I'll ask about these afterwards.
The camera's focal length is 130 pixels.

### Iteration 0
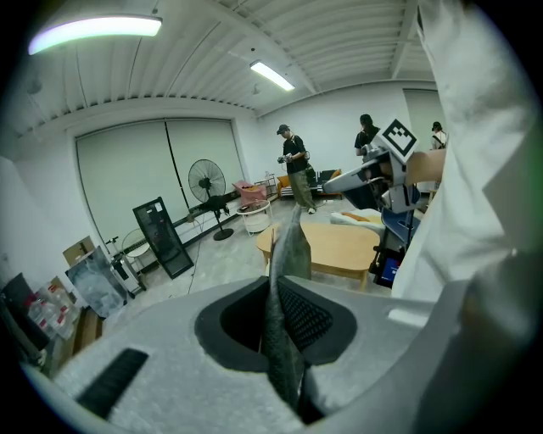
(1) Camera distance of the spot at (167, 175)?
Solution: 2.05 meters
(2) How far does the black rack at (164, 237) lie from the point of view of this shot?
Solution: 1.35 meters
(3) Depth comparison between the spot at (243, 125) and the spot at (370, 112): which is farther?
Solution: The spot at (243, 125)
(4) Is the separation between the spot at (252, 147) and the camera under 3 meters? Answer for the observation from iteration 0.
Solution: No

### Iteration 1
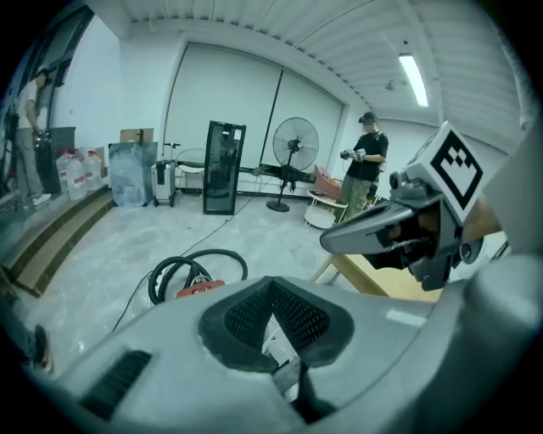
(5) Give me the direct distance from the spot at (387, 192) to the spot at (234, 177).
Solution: 3.52 meters
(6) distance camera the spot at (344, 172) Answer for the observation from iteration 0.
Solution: 3.01 meters
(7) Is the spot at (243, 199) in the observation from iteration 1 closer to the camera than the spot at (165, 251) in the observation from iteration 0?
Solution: No

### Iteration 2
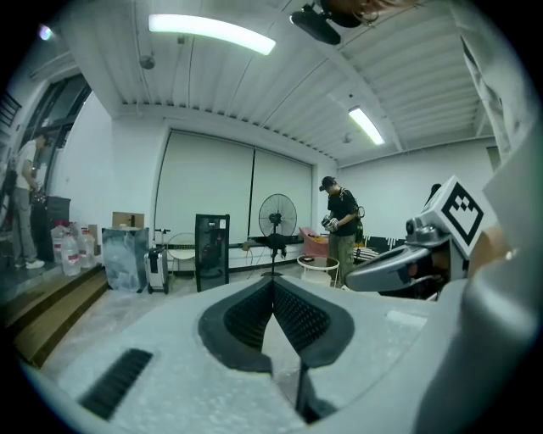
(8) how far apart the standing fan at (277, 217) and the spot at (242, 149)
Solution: 1.66 meters
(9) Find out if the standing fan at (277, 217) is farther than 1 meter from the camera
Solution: Yes
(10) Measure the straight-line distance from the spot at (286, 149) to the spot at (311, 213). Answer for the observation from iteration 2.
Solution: 1.80 meters
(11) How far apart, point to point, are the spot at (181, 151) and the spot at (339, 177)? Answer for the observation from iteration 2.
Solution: 4.27 meters
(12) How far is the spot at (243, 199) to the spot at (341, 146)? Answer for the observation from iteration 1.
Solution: 2.66 meters
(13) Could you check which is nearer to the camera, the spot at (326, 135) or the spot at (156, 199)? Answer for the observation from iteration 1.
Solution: The spot at (156, 199)
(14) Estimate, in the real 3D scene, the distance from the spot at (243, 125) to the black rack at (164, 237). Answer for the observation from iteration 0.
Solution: 3.44 meters
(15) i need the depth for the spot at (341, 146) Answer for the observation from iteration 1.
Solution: 2.70 meters
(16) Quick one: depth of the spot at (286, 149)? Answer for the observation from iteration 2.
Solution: 2.77 meters
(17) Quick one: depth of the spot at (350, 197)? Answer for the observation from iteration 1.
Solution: 1.70 meters
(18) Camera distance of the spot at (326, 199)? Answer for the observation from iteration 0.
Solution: 3.01 meters
